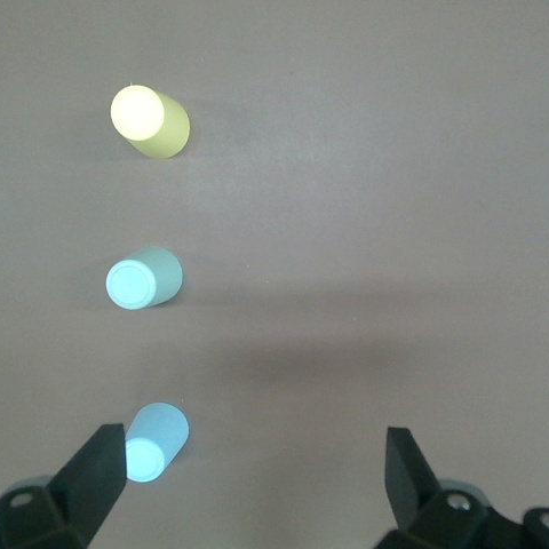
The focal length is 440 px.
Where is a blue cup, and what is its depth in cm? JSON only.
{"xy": [154, 443], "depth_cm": 51.4}
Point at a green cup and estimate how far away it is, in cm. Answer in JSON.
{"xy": [143, 280], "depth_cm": 48.4}
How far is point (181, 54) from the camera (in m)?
0.532
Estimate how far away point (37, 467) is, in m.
0.608
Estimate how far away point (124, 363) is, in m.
0.587
